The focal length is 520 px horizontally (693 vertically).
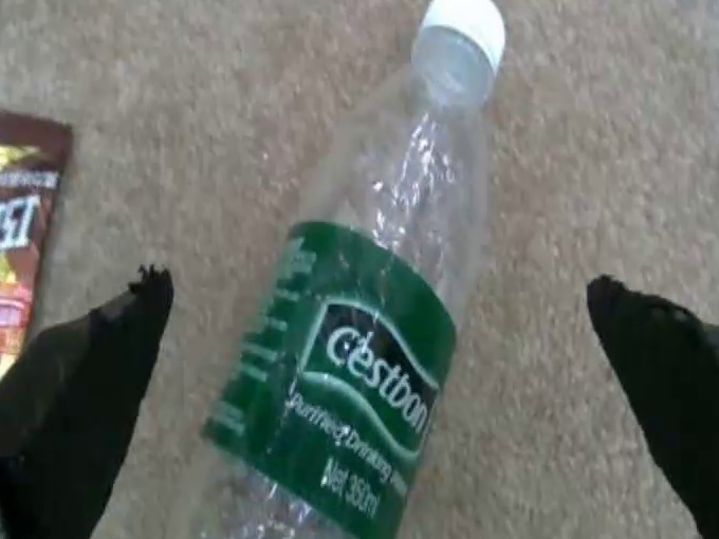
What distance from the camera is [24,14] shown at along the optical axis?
214mm

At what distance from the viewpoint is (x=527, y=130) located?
217mm

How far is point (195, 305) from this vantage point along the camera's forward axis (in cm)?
19.0

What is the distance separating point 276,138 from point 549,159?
0.367 feet

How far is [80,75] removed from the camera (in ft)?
0.686

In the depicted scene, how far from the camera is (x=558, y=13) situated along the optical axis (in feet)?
0.759

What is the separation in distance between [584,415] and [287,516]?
12.0cm

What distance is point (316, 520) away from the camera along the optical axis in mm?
128

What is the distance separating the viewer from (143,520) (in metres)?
0.172

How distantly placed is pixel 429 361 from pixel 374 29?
0.419 ft

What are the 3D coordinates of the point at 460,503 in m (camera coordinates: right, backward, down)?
(0.035, -0.181, 0.062)

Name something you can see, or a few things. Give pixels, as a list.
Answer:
- clear bottle (362, 365)

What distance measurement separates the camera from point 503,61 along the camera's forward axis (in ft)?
0.735

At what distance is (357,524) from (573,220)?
134 millimetres

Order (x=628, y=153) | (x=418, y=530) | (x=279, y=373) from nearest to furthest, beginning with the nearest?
1. (x=279, y=373)
2. (x=418, y=530)
3. (x=628, y=153)

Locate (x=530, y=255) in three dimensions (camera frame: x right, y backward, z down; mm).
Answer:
(67, -204, -4)

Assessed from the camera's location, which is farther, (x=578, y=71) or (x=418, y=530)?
(x=578, y=71)

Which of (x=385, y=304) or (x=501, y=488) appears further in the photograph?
(x=501, y=488)
